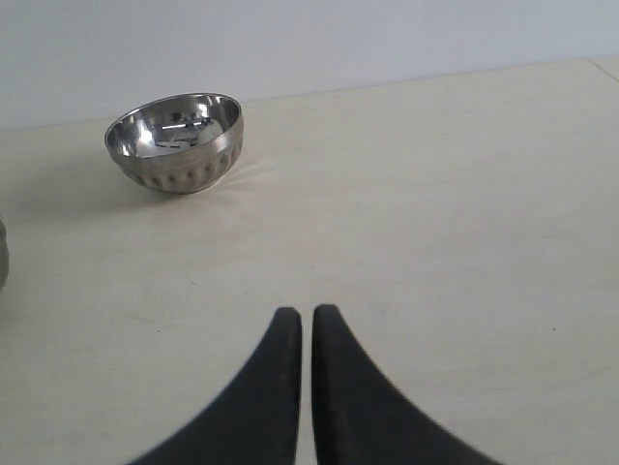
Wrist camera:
### How far away from the viewer does the patterned steel bowl @ 175,142 sit?
[1] 51 centimetres
[2] 86 centimetres
[1] 51 centimetres

### Say the depth of the spot at pixel 565,143.
[1] 49 centimetres
[2] 23 centimetres
[1] 49 centimetres

### Which is at a greater distance from the camera, the spot at pixel 41,418 or the spot at pixel 412,163?
[1] the spot at pixel 41,418
[2] the spot at pixel 412,163
[2] the spot at pixel 412,163

### I'd like to know the distance between the spot at pixel 232,351 and the spot at pixel 565,143.
[1] 91 centimetres
[2] 39 centimetres
[3] 59 centimetres
[2] 39 centimetres

### How far does the camera sit from the spot at pixel 190,113?
[1] 90 centimetres
[2] 52 centimetres
[3] 275 centimetres
[4] 158 centimetres
[2] 52 centimetres

### Depth estimate for the spot at pixel 289,187, please.
[1] 28 centimetres
[2] 48 centimetres
[2] 48 centimetres

